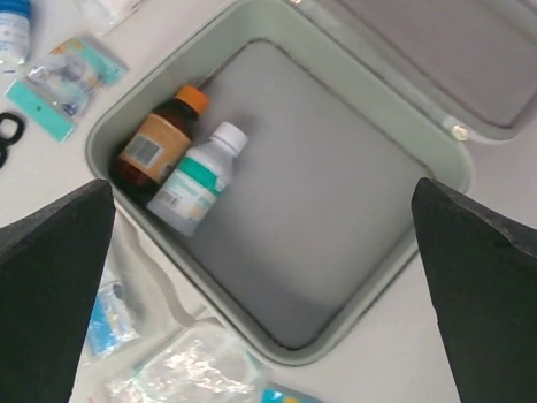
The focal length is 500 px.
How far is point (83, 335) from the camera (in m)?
0.123
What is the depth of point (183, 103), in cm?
44.0
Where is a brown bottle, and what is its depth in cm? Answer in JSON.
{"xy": [151, 154], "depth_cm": 41.7}
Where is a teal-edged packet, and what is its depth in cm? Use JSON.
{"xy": [76, 70], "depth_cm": 48.2}
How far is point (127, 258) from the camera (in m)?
0.432
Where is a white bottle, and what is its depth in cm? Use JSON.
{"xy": [198, 180], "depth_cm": 40.8}
